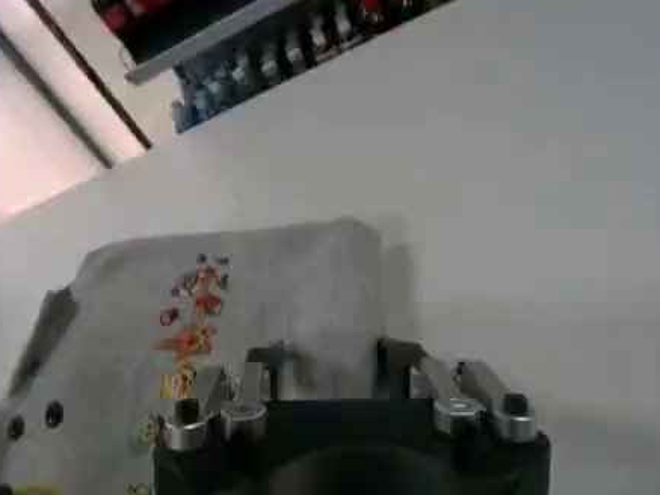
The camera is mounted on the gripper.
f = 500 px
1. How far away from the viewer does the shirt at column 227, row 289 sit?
29.8cm
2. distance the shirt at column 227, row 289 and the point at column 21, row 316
26.2cm
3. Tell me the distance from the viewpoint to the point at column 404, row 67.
43.4cm
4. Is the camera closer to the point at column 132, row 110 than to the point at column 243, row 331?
no
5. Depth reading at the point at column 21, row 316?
44.2cm
